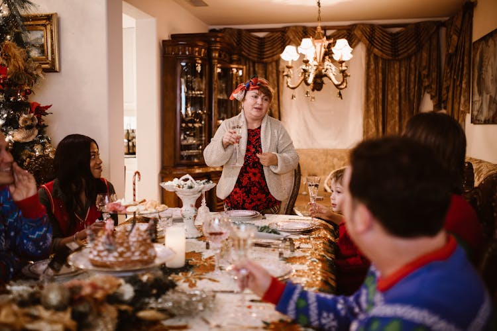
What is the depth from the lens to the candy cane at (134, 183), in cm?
248.6
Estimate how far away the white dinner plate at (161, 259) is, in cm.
141.5
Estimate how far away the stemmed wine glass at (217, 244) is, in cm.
163.2
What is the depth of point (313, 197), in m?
2.455
